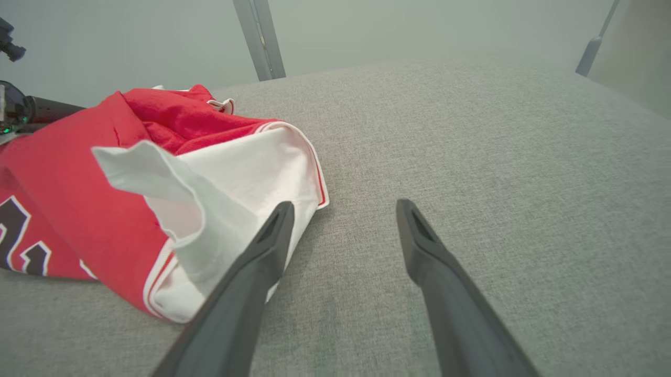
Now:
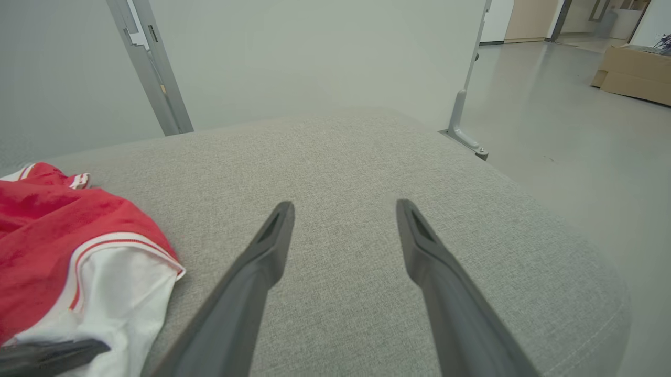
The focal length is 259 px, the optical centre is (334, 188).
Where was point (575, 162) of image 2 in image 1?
out of view
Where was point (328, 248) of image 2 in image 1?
[487, 203]
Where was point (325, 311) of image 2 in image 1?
[497, 276]
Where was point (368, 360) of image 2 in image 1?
[562, 343]
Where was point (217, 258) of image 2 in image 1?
[354, 200]
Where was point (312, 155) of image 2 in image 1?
[441, 97]
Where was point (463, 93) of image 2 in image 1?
[597, 41]
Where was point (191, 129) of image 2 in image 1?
[284, 78]
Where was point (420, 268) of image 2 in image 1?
on the gripper
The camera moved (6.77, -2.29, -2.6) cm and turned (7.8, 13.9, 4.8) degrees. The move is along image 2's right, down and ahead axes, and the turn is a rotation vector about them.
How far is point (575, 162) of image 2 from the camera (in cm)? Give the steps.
Match in image 1: out of view, so can't triangulate
Depth ≈ 114.7 cm
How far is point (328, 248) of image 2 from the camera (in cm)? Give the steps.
Match in image 1: (487, 203)
Lens distortion: small
Corrected for the turn = (487, 203) rotated by (-7.8, -13.9, -4.8) degrees = (415, 226)
Shift in x = 415 - 328 = 87 px
Pixels from centre = 415 - 334 = 81 px
Depth = (focal length × move right - pixels from centre × move ahead) / shift = (259 × 6.77 - 81 × (-2.6)) / 87 = (1753.43 - (-210.6)) / 87 = 1964.03 / 87 = 22.6 cm
